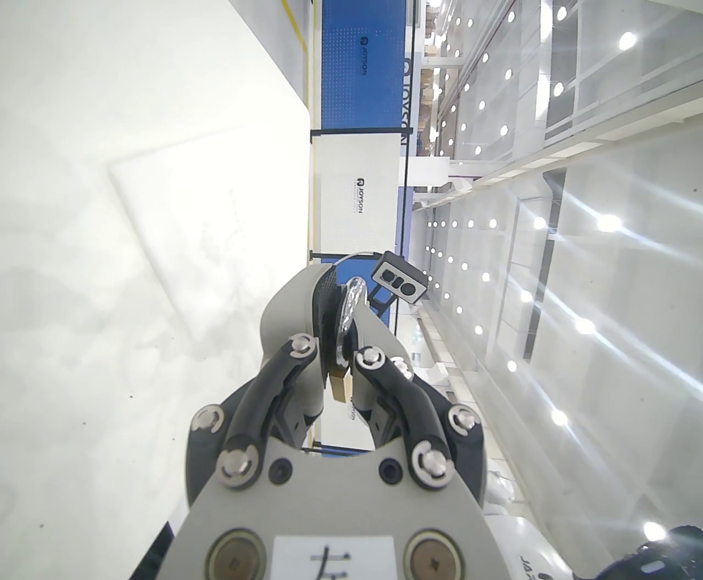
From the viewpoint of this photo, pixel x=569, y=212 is 3362 millimetres away.
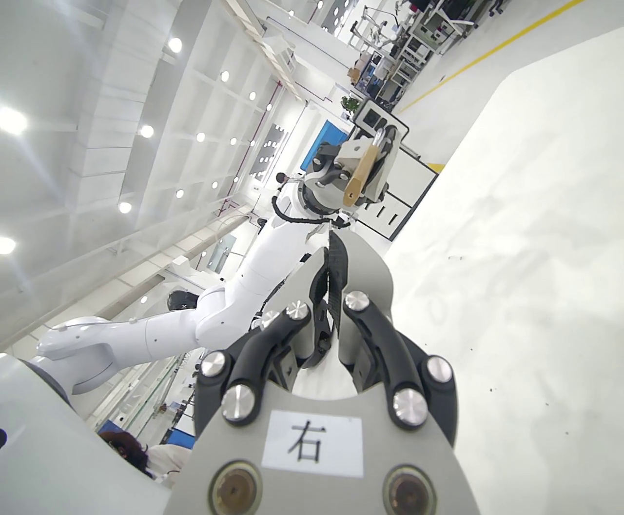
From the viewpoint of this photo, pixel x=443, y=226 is 394 millimetres away.
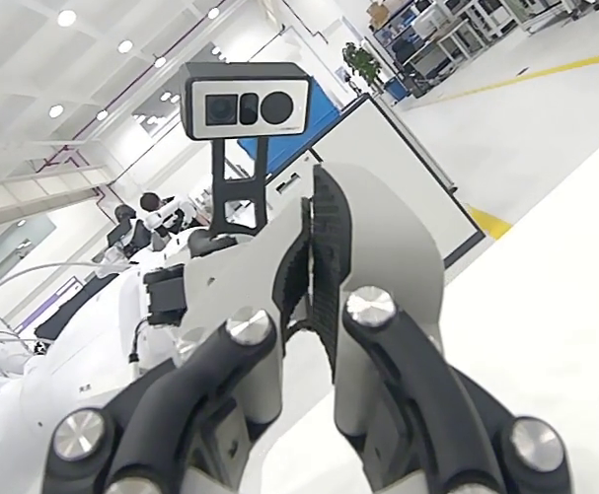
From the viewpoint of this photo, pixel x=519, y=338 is 415 millimetres away.
